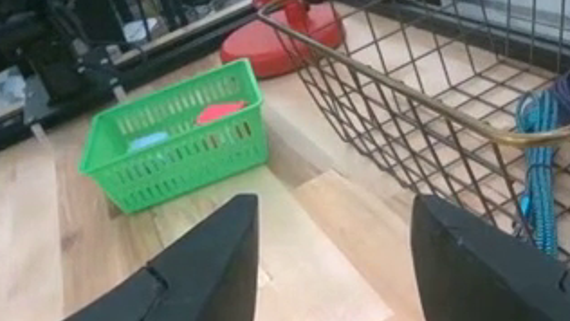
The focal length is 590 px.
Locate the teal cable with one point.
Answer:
[538, 155]

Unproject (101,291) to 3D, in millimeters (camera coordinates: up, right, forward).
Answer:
(-90, -127, 411)

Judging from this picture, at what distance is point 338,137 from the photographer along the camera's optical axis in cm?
48.0

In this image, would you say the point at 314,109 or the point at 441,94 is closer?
the point at 441,94

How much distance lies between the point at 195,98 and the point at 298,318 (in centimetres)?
27.0

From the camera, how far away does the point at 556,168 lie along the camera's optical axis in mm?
362

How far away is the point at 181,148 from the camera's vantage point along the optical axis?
1.485 ft

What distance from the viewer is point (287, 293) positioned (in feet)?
1.16

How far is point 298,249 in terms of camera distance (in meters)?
0.38

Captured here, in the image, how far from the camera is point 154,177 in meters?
0.46

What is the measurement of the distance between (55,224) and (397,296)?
32.4 centimetres

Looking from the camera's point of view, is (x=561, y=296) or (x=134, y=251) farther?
(x=134, y=251)

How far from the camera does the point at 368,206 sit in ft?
1.29

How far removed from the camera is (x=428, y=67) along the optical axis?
0.53 meters

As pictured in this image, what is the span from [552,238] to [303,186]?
0.595ft

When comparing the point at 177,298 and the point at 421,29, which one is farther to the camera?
the point at 421,29

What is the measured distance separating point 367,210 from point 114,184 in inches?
7.87

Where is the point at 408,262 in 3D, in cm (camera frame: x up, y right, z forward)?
(-5.8, 7.1, 33.9)
